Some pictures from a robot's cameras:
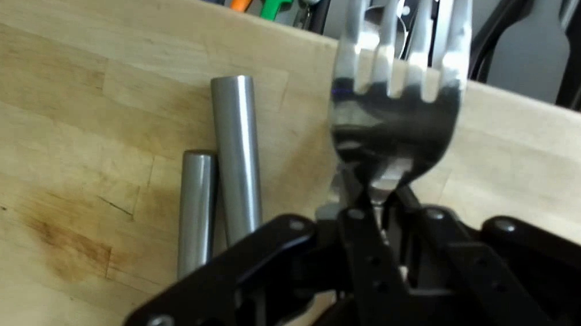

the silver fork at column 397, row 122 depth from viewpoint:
15 centimetres.
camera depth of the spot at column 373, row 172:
16 centimetres.
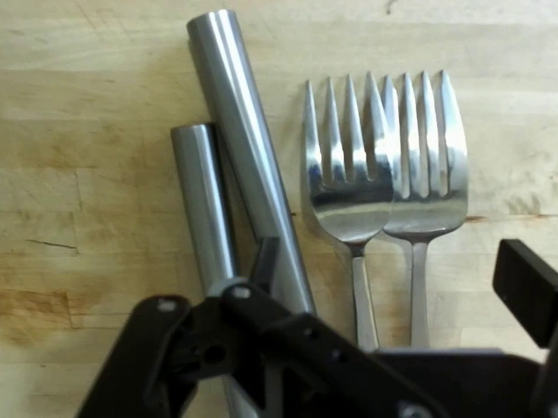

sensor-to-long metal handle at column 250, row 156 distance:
19 centimetres.
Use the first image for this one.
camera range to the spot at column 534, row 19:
34 centimetres.
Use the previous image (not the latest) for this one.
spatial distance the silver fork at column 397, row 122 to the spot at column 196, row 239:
13 centimetres.
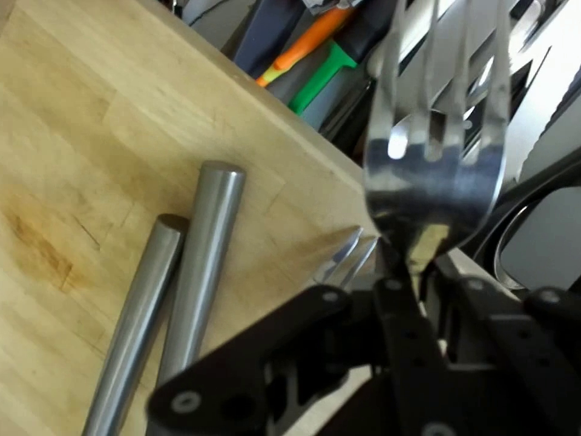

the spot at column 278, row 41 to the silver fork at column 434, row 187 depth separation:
26 centimetres.
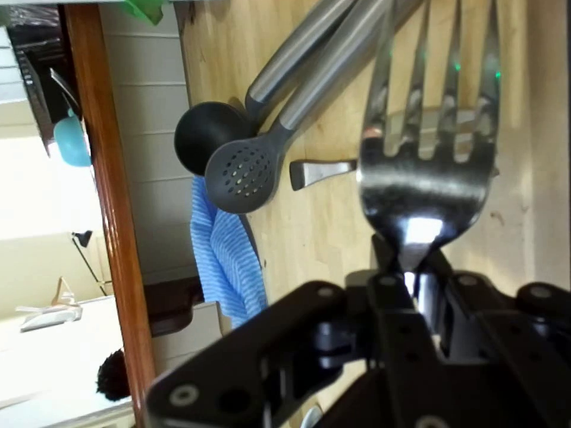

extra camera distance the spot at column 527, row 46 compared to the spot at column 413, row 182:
2 centimetres.
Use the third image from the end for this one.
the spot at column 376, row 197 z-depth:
20 centimetres.
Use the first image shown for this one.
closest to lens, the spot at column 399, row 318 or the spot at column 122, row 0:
The spot at column 399, row 318.
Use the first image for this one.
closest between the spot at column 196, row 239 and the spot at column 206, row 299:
The spot at column 206, row 299.
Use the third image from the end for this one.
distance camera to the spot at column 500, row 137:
21 centimetres.
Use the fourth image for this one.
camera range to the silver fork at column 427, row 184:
13 centimetres.
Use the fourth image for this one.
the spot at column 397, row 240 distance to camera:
14 centimetres.
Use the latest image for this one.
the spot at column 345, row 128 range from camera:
28 centimetres.
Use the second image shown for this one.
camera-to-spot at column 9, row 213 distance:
23 centimetres.
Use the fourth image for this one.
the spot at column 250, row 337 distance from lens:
10 centimetres.
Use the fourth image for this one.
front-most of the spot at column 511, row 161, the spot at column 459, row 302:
The spot at column 459, row 302.
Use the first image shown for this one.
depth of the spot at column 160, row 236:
27 centimetres.
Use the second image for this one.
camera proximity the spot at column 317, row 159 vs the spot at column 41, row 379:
The spot at column 317, row 159.
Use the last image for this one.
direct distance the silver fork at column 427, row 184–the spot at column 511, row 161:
6 centimetres.
